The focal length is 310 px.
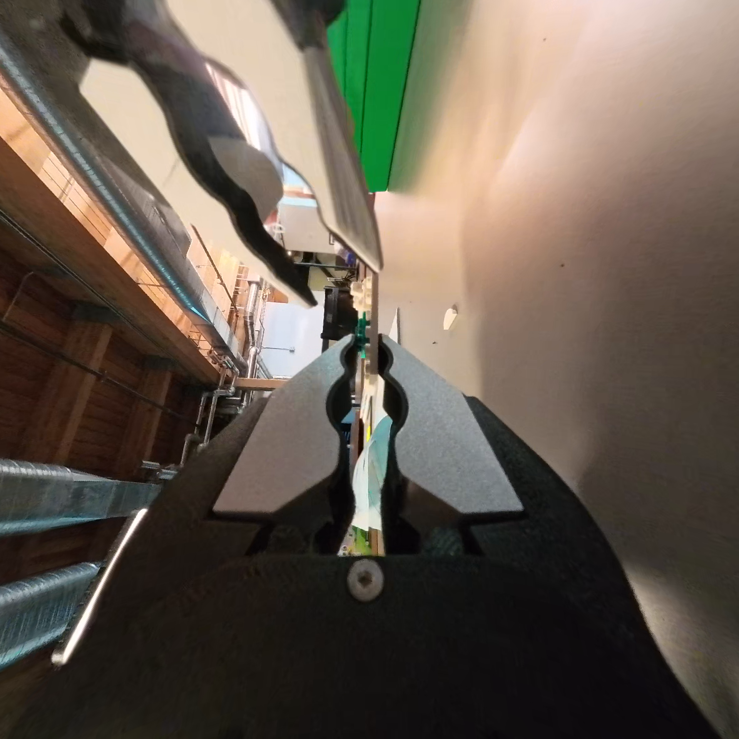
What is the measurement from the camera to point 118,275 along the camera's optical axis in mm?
2793

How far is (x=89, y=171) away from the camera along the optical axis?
2.200 m

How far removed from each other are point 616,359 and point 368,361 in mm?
80

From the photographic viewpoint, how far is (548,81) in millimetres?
107

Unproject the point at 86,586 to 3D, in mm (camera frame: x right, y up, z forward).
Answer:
(-2235, -1709, 2448)

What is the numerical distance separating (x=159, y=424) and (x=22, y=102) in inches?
139.60

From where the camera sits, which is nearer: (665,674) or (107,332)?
(665,674)

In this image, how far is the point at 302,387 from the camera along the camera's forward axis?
0.100 metres

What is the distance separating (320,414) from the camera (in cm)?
8.9

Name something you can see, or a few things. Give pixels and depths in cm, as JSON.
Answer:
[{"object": "assembly", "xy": [373, 320], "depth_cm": 12.8}]

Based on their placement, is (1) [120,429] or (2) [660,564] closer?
(2) [660,564]

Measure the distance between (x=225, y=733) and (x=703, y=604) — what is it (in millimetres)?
79

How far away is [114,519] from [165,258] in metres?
2.955

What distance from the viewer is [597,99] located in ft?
0.279

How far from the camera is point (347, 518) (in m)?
0.359

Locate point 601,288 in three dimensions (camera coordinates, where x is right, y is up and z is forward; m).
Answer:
(0.061, 0.021, 0.081)

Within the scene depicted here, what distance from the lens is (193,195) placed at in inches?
4.56

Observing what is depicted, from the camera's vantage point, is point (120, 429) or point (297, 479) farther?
point (120, 429)
